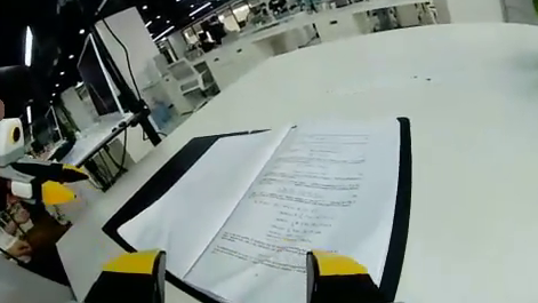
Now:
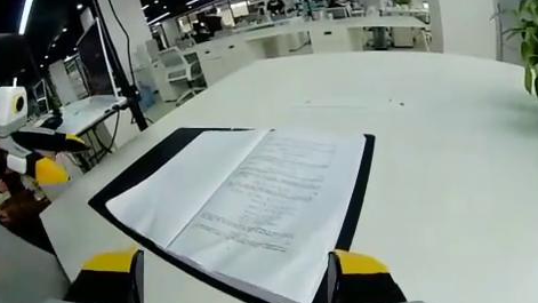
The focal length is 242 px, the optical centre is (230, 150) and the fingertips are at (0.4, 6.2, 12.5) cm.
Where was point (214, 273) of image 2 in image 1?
out of view
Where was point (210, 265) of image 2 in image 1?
[236, 298]
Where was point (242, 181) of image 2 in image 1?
[266, 190]
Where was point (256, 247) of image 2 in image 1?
[289, 271]
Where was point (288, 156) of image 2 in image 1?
[316, 153]
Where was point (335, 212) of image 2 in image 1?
[380, 215]
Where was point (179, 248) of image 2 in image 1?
[199, 279]
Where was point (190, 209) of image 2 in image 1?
[209, 230]
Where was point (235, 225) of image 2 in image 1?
[263, 245]
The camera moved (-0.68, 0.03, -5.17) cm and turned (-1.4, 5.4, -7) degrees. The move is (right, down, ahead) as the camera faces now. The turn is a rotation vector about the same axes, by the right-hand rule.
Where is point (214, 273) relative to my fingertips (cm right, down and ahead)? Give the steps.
Match in image 1: out of view, so can't triangulate
Estimated depth ≈ 22.8 cm
Right of the camera ≈ -1.7 cm
Down from the camera ≈ 12.8 cm
From the fingertips = (right, down, depth) - fingertips = (-1.7, 12.8, 22.8) - (0.4, 6.2, 12.5) = (-2.1, 6.6, 10.3) cm
If I closed now, would that point be between the fingertips? no
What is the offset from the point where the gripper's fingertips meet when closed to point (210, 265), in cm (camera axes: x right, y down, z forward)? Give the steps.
Match in image 1: (236, 298)
Lens distortion: too large to triangulate
Estimated depth ≈ 23.7 cm
Right of the camera ≈ -2.1 cm
Down from the camera ≈ 12.2 cm
From the fingertips = (right, down, depth) - fingertips = (-2.1, 12.2, 23.7) - (0.4, 6.2, 12.5) = (-2.5, 6.0, 11.2) cm
If I closed now, would that point be between the fingertips? no
